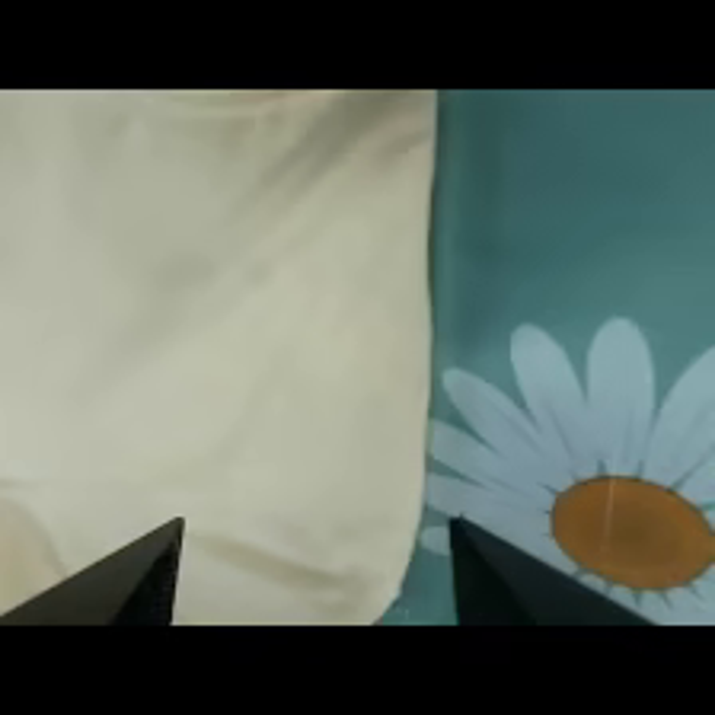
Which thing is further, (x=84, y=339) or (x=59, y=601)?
(x=84, y=339)

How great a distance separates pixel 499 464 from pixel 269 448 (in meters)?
0.073

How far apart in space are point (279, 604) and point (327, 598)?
2.4 centimetres

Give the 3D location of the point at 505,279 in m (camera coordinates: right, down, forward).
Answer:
(0.044, -0.027, 0.166)

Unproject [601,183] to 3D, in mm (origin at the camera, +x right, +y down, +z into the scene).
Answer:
(58, -43, 146)

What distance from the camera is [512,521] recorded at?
206 millimetres

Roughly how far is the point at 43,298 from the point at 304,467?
104 mm

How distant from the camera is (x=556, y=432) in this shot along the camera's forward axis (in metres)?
0.184

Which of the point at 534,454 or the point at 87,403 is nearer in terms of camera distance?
the point at 534,454

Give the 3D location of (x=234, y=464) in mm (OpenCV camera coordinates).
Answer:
(-25, 22, 244)

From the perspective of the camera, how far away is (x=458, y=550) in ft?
0.611

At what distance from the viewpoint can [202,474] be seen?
25.5 centimetres

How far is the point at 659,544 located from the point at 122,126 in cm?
17.5

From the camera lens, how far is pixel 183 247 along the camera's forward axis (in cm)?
20.5

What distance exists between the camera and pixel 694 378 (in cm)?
16.0

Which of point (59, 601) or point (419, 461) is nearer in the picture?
point (59, 601)

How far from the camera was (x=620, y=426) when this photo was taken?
175 millimetres

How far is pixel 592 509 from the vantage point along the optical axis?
0.190 m

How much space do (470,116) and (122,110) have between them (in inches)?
3.62

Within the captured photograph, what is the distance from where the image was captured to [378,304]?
0.187m

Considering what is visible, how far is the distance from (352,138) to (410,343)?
5.3 centimetres
